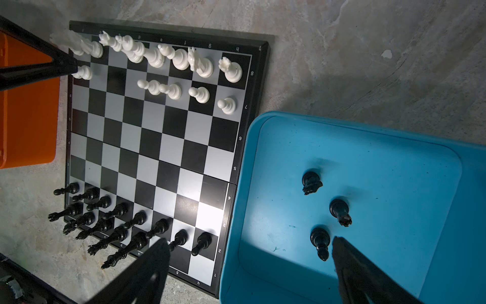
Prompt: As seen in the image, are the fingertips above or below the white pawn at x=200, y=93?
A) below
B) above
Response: A) below

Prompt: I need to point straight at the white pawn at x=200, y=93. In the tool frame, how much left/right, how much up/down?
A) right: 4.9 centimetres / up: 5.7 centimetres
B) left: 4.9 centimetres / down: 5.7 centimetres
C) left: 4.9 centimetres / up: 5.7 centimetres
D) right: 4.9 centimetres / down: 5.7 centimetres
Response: C) left: 4.9 centimetres / up: 5.7 centimetres

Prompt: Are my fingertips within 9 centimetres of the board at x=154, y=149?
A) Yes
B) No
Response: B) No

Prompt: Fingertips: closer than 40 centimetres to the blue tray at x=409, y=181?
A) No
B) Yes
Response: B) Yes

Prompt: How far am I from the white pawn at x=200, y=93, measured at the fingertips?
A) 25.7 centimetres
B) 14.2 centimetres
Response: B) 14.2 centimetres

